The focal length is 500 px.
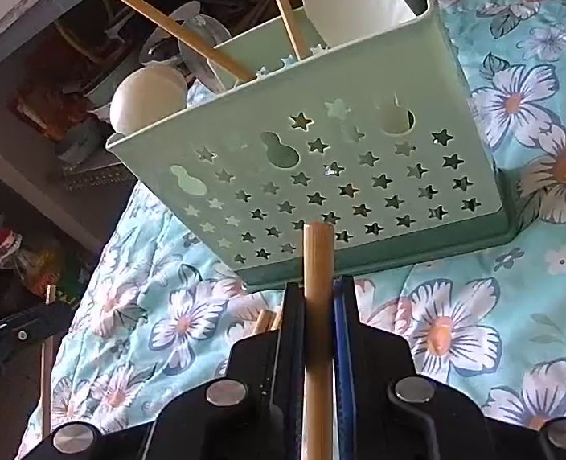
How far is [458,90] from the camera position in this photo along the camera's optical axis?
19.2 cm

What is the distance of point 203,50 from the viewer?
10.40 inches

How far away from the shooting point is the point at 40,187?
1074 mm

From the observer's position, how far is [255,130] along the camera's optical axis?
228 millimetres

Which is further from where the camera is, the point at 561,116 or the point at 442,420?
the point at 561,116

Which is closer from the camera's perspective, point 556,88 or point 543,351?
point 543,351

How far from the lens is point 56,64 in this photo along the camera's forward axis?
107.3cm

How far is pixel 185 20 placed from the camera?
79.6 centimetres

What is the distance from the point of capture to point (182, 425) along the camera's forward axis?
7.5cm

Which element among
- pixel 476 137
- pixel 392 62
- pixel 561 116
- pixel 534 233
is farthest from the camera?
pixel 561 116

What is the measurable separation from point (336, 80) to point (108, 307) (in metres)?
0.303

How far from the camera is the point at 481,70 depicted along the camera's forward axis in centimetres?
32.5

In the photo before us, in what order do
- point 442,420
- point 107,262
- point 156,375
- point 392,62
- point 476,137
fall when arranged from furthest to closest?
point 107,262 > point 156,375 > point 476,137 > point 392,62 > point 442,420

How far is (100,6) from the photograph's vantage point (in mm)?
1149

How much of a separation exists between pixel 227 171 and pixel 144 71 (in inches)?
4.42

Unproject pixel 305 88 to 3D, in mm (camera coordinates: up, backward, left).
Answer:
(60, -204, -9)

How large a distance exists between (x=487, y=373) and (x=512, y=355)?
0.047ft

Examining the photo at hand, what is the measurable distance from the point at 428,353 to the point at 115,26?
113.2 centimetres

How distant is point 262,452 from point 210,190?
204 mm

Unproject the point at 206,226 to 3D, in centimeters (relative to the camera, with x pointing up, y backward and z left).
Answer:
(0.2, -29.6, 4.6)

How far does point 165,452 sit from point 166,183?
21.4cm

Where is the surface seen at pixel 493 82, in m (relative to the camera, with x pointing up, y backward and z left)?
(0.101, -0.311, -0.146)
